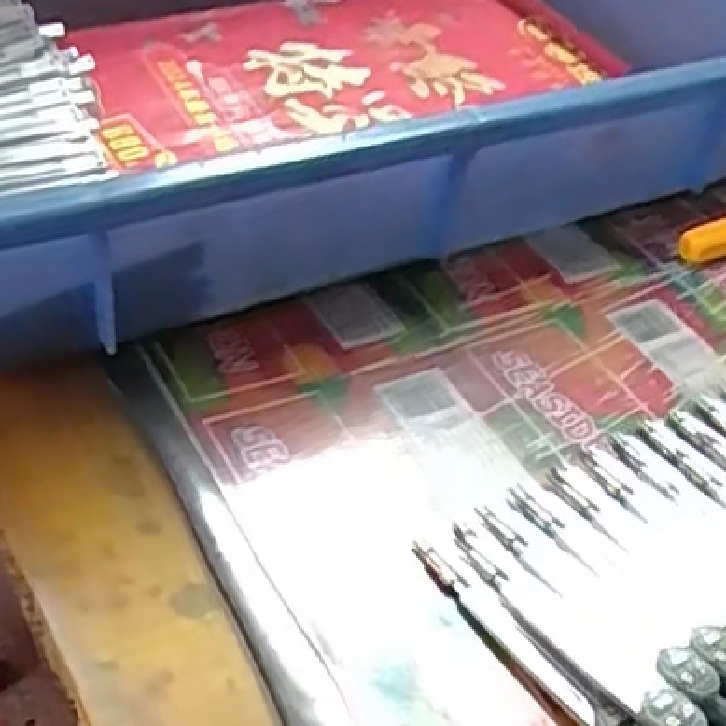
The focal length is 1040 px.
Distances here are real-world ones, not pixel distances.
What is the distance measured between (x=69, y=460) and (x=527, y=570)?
0.531ft

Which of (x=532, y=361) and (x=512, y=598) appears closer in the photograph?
(x=512, y=598)

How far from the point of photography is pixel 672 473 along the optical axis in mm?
368

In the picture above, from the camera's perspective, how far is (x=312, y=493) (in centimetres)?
34.9

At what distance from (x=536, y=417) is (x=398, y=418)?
0.053m

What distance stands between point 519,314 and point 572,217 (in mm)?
65

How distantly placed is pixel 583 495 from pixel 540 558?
0.037 meters

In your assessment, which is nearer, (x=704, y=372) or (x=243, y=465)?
(x=243, y=465)

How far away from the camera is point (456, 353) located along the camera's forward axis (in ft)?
1.368

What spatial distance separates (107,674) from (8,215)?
0.143 meters

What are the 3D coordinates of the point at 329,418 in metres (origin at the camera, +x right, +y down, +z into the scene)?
(-0.012, 0.021, 0.381)

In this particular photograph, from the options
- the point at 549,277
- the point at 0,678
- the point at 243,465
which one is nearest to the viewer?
the point at 243,465

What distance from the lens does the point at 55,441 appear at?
372 mm

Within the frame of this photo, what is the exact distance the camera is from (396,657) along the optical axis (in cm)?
30.6

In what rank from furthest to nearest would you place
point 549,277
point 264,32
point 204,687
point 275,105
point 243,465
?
point 264,32 → point 275,105 → point 549,277 → point 243,465 → point 204,687

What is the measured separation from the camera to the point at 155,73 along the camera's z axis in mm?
543

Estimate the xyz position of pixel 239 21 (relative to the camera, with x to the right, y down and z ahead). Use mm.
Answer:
(-70, -193, 601)

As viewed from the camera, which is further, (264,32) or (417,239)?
(264,32)

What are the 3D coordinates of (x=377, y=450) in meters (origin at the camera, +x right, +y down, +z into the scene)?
(0.005, 0.032, 0.372)

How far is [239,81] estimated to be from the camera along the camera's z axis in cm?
55.5

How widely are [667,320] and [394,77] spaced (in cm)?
21.8

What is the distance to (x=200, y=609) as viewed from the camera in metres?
0.317

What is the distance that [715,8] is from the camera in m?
0.519
